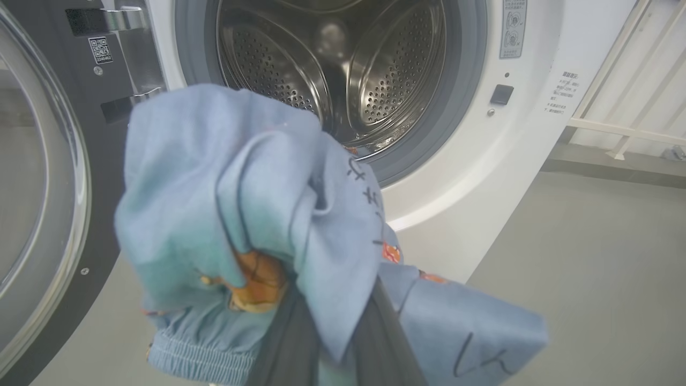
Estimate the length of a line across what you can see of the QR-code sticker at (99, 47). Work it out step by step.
Real size ≈ 2.0 cm
Edges: (96, 37), (105, 63)
Size in pixels = √((105 − 96)² + (63 − 37)²) = 28 px
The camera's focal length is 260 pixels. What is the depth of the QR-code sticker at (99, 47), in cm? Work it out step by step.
Depth = focal length × real size ÷ size in pixels = 260 × 2.0 ÷ 28 = 18.6 cm
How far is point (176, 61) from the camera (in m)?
0.260
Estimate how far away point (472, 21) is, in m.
0.253
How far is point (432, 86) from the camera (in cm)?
32.4
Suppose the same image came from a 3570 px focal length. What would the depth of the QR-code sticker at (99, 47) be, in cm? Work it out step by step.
Depth = focal length × real size ÷ size in pixels = 3570 × 2.0 ÷ 28 = 255.0 cm
